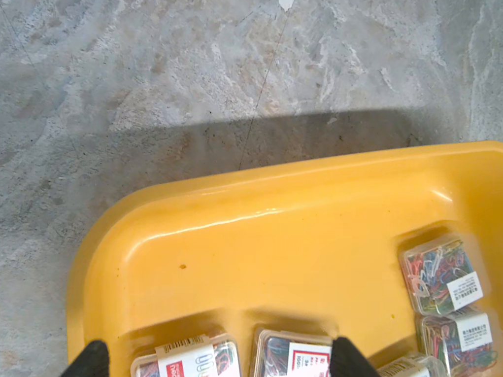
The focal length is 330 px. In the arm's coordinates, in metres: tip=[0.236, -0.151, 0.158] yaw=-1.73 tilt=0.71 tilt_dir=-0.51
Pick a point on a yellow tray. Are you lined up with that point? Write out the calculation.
Yellow tray: pixel (272, 245)
Spot straight below the gripper: (161, 281)
Gap right in the picture ≈ 0.083 m
Gap up in the picture ≈ 0.020 m
Picture right, in the arm's axes = (cos(yaw), sin(yaw)) = (cos(-1.73), sin(-1.73)) = (-0.159, -0.987)
Picture up, in the arm's axes = (-sin(yaw), cos(yaw)) = (0.987, -0.159)
Move = gap right × picture right + gap up × picture up = 0.083 × (-0.159, -0.987) + 0.020 × (0.987, -0.159) = (0.007, -0.085) m
Target = tip + move = (0.236, -0.151) + (0.007, -0.085) = (0.243, -0.236) m
Distance to move = √(0.007² + (-0.085)²) = 0.085 m
Lined up (within 0.02 m)? 0.085 ≥ 0.02, so no
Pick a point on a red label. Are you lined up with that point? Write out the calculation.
Red label: pixel (173, 370)
Spot straight below the gripper: (161, 281)
Gap right in the picture ≈ 0.006 m
Gap up in the picture ≈ -0.046 m
Picture right, in the arm's axes = (cos(yaw), sin(yaw)) = (cos(-1.73), sin(-1.73)) = (-0.159, -0.987)
Picture up, in the arm's axes = (-sin(yaw), cos(yaw)) = (0.987, -0.159)
Move = gap right × picture right + gap up × picture up = 0.006 × (-0.159, -0.987) + (-0.046) × (0.987, -0.159) = (-0.046, 0.001) m
Target = tip + move = (0.236, -0.151) + (-0.046, 0.001) = (0.190, -0.150) m
Distance to move = √((-0.046)² + 0.001²) = 0.046 m
Lined up (within 0.02 m)? 0.046 ≥ 0.02, so no
